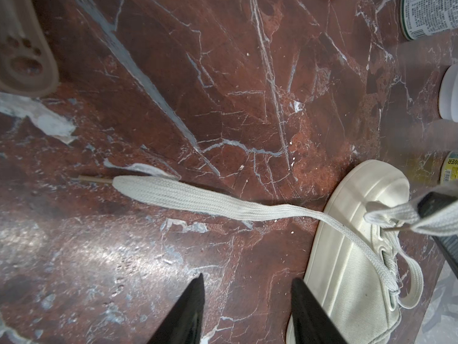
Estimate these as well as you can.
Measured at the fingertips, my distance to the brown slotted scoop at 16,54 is 5.5in.
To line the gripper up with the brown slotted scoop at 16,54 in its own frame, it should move 3.9in left and 3.6in up.
